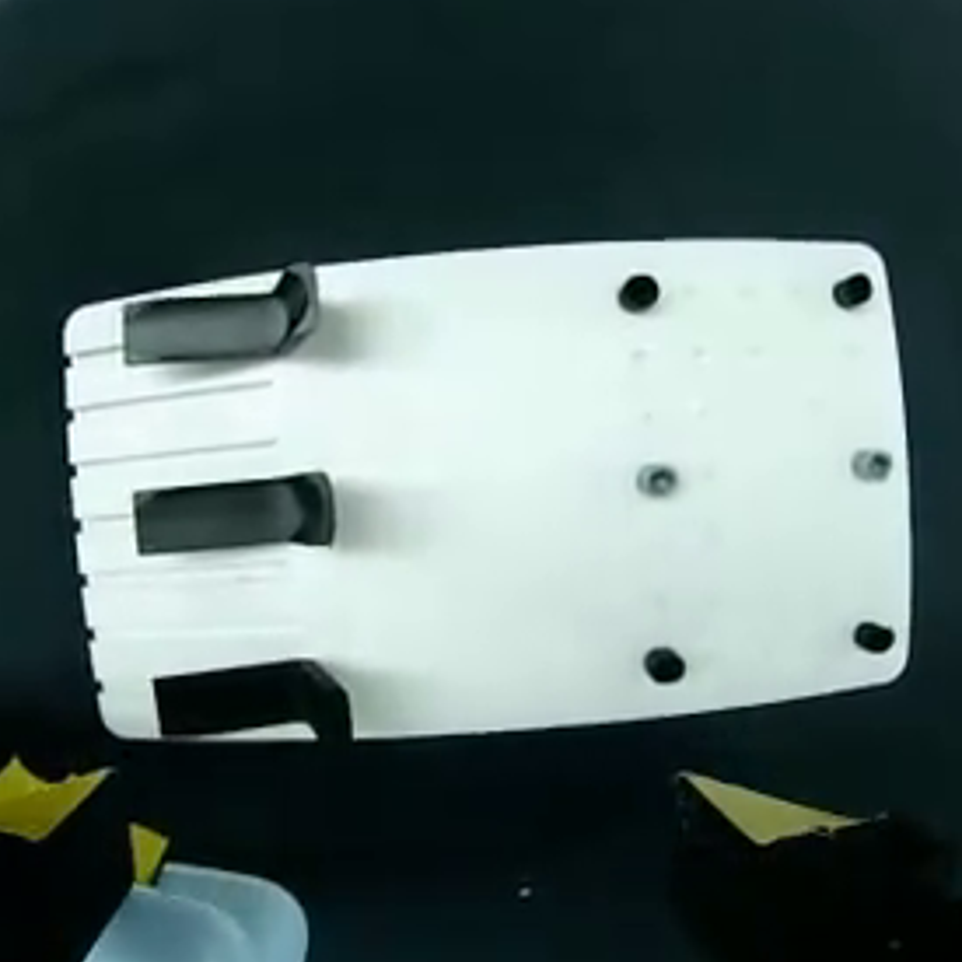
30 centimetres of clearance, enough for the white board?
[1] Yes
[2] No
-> 1
